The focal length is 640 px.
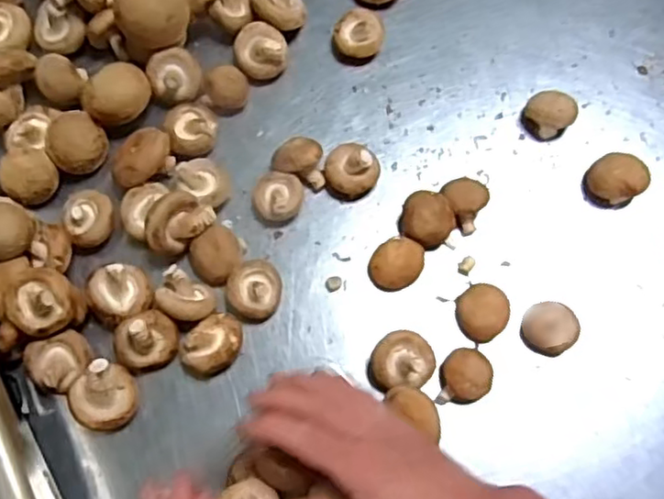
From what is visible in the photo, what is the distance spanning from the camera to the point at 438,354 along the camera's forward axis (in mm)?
499

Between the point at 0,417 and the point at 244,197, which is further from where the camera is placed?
the point at 244,197

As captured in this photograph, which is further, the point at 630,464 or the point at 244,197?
the point at 244,197

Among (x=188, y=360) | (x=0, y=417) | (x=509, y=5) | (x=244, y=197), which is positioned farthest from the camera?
(x=509, y=5)

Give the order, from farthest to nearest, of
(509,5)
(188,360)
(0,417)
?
(509,5)
(188,360)
(0,417)

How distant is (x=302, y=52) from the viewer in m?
0.608

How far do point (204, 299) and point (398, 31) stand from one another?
1.047ft

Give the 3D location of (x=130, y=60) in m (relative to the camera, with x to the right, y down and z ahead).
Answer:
(-0.188, -0.177, 0.600)

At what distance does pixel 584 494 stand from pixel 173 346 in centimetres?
32.8

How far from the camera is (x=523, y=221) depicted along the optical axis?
1.781 feet

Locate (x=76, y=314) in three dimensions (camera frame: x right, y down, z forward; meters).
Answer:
(-0.194, 0.049, 0.488)

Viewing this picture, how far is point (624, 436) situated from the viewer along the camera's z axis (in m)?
0.484

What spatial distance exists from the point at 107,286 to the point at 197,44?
25.0 cm

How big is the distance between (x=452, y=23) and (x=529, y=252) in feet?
0.793

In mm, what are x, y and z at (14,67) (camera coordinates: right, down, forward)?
(-275, -157, 556)

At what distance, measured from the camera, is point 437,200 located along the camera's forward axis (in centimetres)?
50.7

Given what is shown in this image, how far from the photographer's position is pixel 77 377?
19.28 inches

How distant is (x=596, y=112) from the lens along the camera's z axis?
58.1 centimetres

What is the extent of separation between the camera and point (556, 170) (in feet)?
1.840

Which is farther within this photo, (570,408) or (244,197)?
(244,197)

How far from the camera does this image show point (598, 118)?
57.8 centimetres

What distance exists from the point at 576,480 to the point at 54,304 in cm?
40.7

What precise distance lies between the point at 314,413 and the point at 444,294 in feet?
0.561
